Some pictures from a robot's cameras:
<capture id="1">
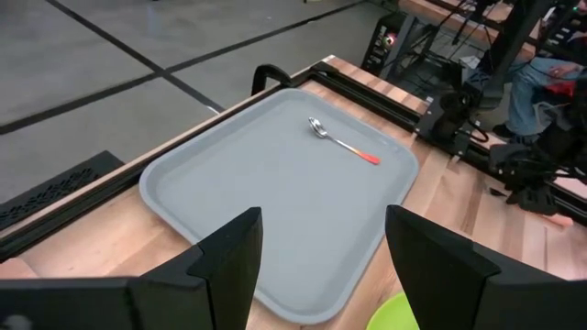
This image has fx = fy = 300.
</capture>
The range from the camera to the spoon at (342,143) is 65.0 cm.
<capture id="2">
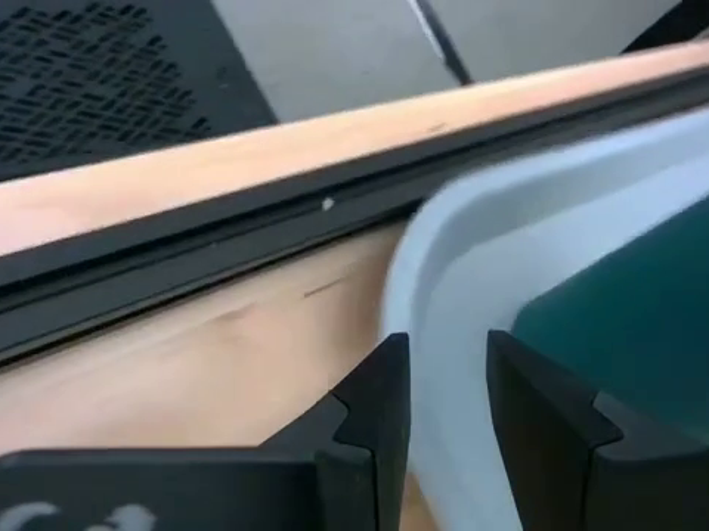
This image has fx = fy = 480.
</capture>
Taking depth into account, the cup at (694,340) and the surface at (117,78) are 48.2 cm apart.
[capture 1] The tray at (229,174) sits 52.5 cm from the camera.
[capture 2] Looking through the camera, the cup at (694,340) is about 9.1 cm away.
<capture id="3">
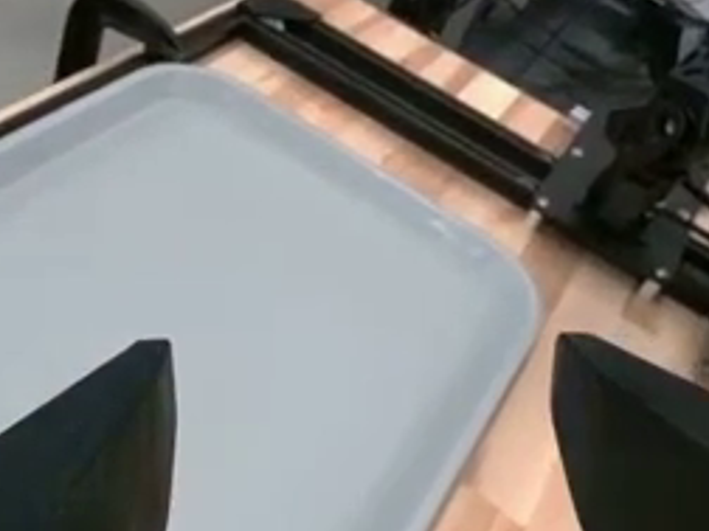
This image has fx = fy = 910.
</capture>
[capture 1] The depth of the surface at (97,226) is 40.9 cm.
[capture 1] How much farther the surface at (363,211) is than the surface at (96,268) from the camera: 16.2 cm.
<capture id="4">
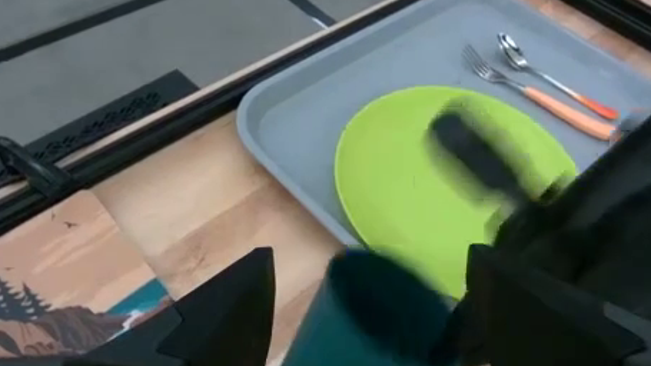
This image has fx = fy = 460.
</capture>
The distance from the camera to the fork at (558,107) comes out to 55.1 cm.
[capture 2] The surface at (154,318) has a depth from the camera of 13.8 cm.
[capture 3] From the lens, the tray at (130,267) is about 58.2 cm away.
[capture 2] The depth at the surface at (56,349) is 12.8 cm.
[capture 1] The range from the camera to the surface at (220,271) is 6.5 cm.
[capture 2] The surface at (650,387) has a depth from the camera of 10.1 cm.
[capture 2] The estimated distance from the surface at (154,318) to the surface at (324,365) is 5.0 cm.
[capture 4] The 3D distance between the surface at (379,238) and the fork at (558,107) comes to 29.7 cm.
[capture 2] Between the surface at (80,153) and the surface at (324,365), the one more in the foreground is the surface at (324,365).
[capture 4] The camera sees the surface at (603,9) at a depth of 67.9 cm.
